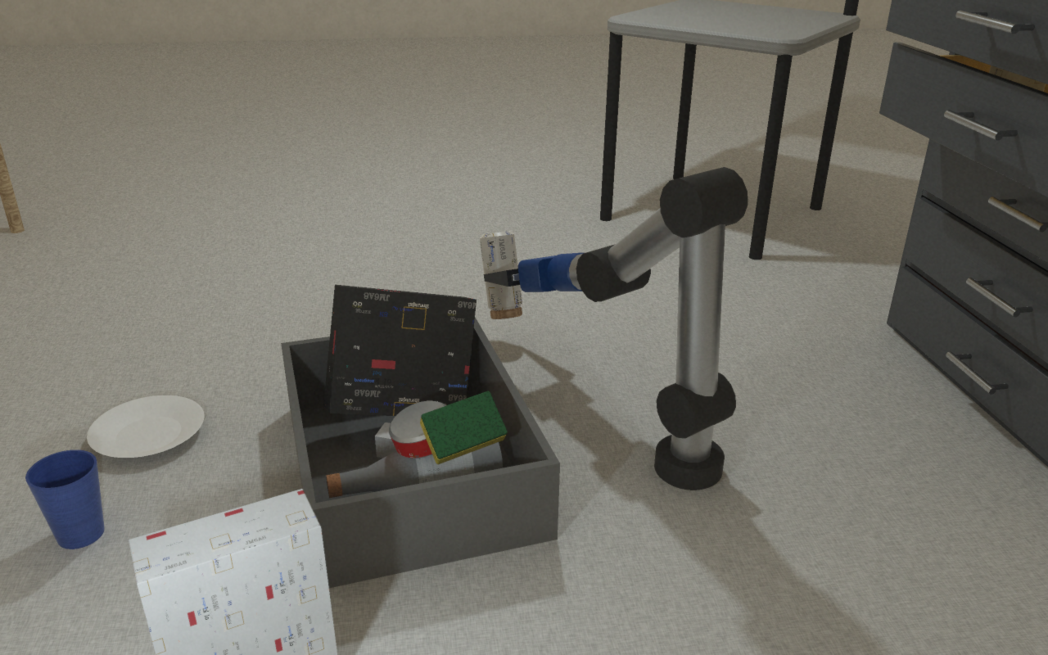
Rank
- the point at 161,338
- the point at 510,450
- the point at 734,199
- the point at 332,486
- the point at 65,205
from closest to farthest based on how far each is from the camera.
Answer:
the point at 734,199 → the point at 332,486 → the point at 510,450 → the point at 161,338 → the point at 65,205

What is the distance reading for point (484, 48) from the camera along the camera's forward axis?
3965 mm

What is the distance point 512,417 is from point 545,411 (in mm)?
173

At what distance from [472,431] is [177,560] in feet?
1.37

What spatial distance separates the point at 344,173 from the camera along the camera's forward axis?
2391 mm

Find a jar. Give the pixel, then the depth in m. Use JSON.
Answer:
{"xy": [494, 262], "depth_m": 1.482}

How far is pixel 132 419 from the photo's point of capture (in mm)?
1329

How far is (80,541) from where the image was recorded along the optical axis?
108.6 cm

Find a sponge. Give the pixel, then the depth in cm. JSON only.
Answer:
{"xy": [463, 427], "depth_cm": 110.9}

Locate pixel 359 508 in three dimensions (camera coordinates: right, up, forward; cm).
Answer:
(-18.7, -20.6, 99.7)

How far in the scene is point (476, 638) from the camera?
972 millimetres

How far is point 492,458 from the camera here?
3.875 feet

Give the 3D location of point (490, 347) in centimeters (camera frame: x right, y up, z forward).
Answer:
(-5.1, -3.0, 130.5)

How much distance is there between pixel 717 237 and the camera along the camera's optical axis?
42.06 inches

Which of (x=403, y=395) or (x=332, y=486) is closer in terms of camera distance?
(x=332, y=486)

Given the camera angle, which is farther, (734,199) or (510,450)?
(510,450)

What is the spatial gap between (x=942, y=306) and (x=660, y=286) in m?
0.53

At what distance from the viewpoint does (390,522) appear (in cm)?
101.9

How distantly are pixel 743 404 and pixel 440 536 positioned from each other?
1.898ft
